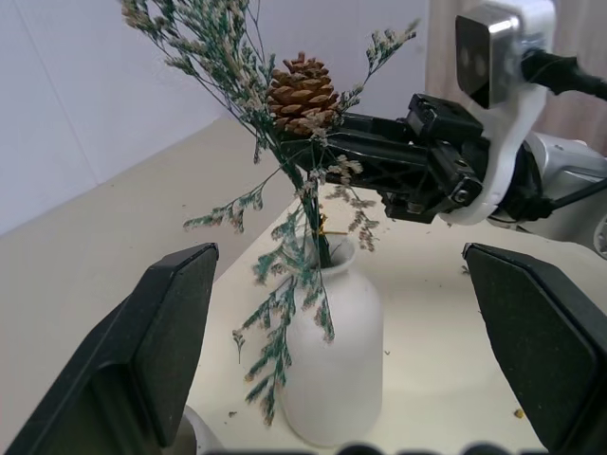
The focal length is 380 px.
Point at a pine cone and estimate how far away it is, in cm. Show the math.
Position in the image: (302, 95)
Endpoints: (269, 107), (330, 83)
Span in the image = sqrt((330 - 269)**2 + (107 - 83)**2) = 66 px
True span ~ 3.0 cm
Distance from the camera = focal length * true span / span in the image = 380 * 3.0 / 66 = 17.3 cm
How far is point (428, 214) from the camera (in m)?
0.201
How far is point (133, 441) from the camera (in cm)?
6.3
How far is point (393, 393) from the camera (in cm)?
28.7
